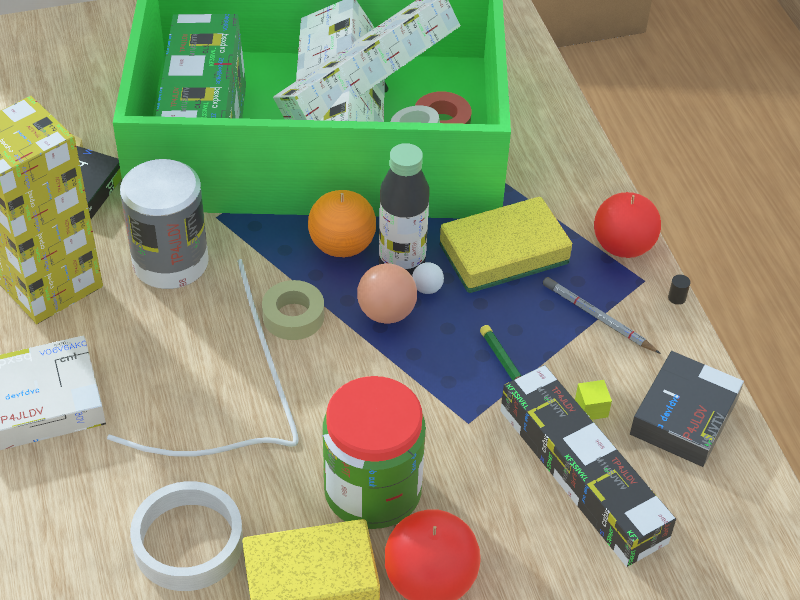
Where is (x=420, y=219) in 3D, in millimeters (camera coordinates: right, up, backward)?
(19, 76, -1380)

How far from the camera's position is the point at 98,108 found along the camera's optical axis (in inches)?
62.47

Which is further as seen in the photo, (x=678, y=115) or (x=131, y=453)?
(x=678, y=115)

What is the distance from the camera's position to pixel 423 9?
150.9 centimetres

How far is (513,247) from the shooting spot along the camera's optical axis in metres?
1.43

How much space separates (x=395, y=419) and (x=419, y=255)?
0.28 meters

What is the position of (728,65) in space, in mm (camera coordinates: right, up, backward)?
(693, 495, -3093)

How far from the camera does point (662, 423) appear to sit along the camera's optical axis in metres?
1.29

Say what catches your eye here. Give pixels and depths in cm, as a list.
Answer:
- pencil [598, 314]: 140.1 cm
- ball [428, 278]: 140.1 cm

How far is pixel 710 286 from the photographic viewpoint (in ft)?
8.80

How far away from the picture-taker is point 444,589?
3.798 ft

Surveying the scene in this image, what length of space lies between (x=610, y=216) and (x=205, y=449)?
452 mm

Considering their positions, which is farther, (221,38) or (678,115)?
(678,115)

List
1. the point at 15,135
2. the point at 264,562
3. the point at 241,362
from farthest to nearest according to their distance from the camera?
the point at 241,362 → the point at 15,135 → the point at 264,562

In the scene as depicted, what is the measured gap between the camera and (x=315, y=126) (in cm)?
140.0

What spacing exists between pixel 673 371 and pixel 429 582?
32.7 cm

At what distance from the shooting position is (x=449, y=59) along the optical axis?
1650 mm

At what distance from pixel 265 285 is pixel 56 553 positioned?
13.40 inches
